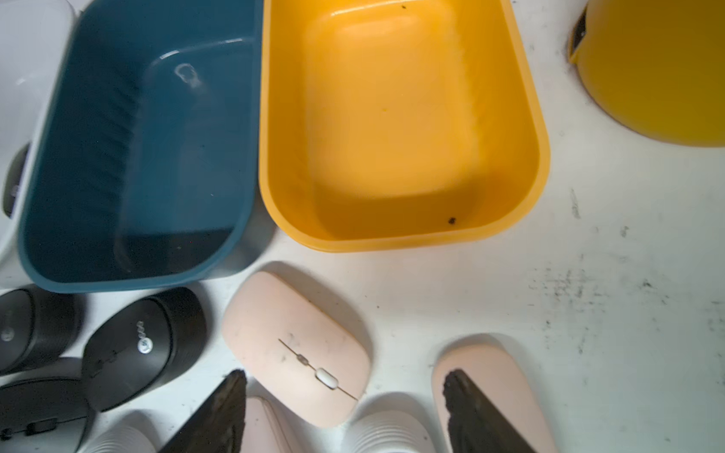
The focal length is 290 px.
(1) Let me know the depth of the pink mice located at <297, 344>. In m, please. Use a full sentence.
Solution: Along the camera's viewing axis, the pink mice located at <297, 344> is 0.183 metres out.
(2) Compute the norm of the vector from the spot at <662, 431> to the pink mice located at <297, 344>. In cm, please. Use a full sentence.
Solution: The vector from the spot at <662, 431> to the pink mice located at <297, 344> has a length of 21.9 centimetres.
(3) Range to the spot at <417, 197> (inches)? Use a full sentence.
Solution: The camera sees the spot at <417, 197> at a depth of 8.9 inches.
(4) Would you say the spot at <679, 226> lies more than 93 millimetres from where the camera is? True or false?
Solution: True.
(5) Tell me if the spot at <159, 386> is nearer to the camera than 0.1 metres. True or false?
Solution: False.
